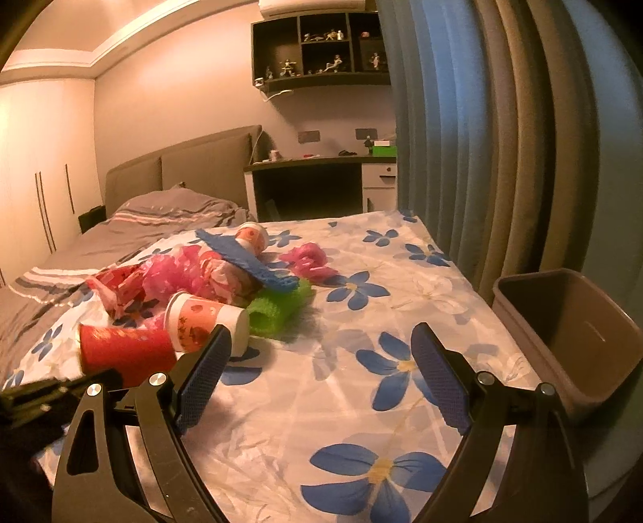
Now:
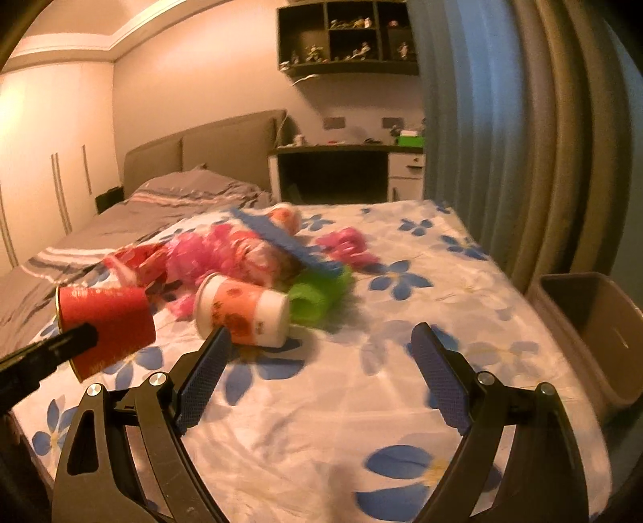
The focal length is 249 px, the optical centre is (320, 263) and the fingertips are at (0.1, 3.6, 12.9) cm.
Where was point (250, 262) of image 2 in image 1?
[214, 280]
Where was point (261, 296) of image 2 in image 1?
[220, 311]
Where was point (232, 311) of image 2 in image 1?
[195, 324]
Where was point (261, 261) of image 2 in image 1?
[222, 279]
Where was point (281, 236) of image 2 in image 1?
[242, 255]
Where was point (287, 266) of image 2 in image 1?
[247, 283]
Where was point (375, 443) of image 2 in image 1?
[322, 441]
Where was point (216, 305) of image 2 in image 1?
[181, 320]
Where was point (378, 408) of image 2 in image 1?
[326, 410]
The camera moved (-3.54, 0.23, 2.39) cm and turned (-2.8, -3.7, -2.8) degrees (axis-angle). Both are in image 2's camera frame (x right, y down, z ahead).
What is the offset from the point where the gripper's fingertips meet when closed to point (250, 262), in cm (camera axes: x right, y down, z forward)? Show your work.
Match in image 1: (214, 280)
Lens distortion: too large to triangulate
Depth ≈ 27.8 cm
Right of the camera = (x − centre x) × depth ÷ focal length = (250 − 320) × 27.8 ÷ 249 = -7.8 cm
Down from the camera = (y − centre y) × depth ÷ focal length = (262 − 263) × 27.8 ÷ 249 = -0.1 cm
From the fingertips = (right, down, depth) − fingertips = (-7.8, -0.1, 27.8) − (0.1, 3.6, 12.9) = (-7.9, -3.7, 14.9) cm
Between the fingers? no
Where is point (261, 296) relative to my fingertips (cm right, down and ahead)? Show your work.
Match in image 1: (220, 311)
Lens distortion: too large to triangulate
Depth ≈ 22.4 cm
Right of the camera = (x − centre x) × depth ÷ focal length = (261 − 320) × 22.4 ÷ 249 = -5.3 cm
Down from the camera = (y − centre y) × depth ÷ focal length = (296 − 263) × 22.4 ÷ 249 = 3.0 cm
From the fingertips = (right, down, depth) − fingertips = (-5.3, 3.0, 22.4) − (0.1, 3.6, 12.9) = (-5.4, -0.6, 9.5) cm
Between the fingers? no
